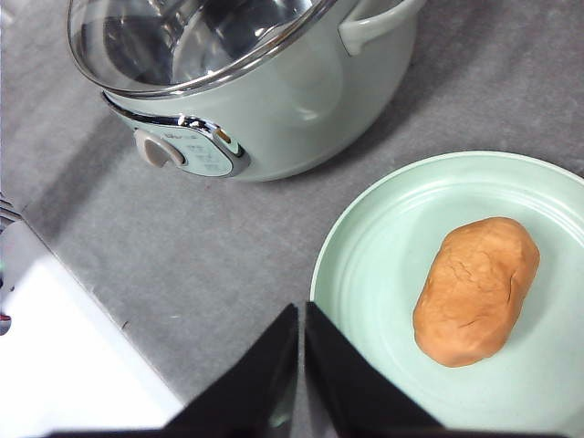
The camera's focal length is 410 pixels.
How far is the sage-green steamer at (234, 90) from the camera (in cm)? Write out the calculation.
Real size ≈ 20.4 cm
Edge pixels: (102, 90), (395, 90)
Size in pixels = 395 − 102 = 293 px
Distance from the camera = focal length × real size ÷ size in pixels = 410 × 20.4 ÷ 293 = 28.5 cm
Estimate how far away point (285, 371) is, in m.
0.087
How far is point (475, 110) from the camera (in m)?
0.316
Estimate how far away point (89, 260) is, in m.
0.406
